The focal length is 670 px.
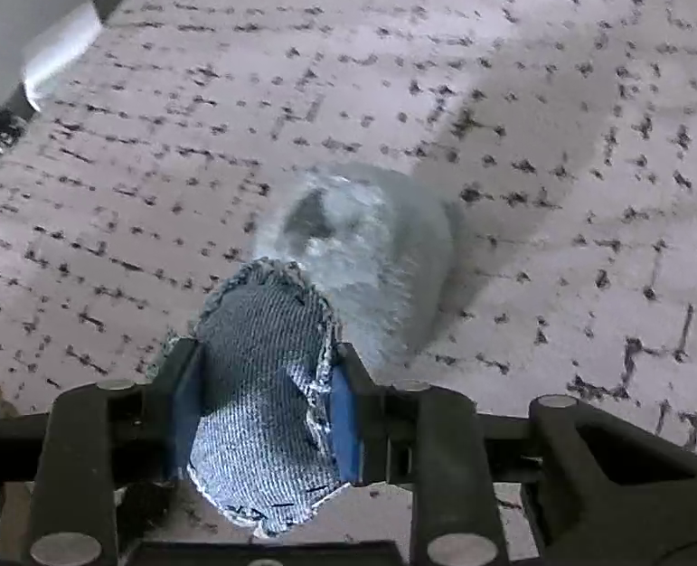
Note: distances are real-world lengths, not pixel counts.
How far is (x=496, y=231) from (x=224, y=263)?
0.15 m

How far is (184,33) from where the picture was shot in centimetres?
49.1

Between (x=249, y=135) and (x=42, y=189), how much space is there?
17.3 cm

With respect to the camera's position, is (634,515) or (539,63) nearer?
(634,515)

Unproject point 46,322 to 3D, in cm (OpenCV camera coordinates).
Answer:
(-19.0, 2.9, 40.0)

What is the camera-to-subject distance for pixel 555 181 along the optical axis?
31.6 centimetres

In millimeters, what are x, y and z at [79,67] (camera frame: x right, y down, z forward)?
(-230, -183, 527)

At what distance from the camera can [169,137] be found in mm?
445

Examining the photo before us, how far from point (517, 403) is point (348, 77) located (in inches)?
9.40

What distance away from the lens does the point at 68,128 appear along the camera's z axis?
0.48 meters

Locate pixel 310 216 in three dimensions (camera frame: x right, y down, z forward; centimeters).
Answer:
(-1.6, -2.8, 28.6)

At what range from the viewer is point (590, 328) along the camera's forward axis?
0.26 m

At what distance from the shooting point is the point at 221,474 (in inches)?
5.54

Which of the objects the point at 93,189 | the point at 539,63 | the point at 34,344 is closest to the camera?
the point at 539,63

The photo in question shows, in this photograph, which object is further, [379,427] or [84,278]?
[84,278]

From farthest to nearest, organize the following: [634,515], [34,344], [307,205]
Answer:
[34,344] → [307,205] → [634,515]

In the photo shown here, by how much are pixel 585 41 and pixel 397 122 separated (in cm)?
11.9

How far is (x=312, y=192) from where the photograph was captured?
11.62 inches

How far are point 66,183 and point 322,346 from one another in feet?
1.27

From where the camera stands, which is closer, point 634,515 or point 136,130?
point 634,515

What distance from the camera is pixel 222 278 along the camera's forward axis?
0.37 m

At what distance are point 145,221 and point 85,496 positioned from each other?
36.3cm

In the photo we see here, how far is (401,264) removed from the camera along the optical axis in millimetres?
257
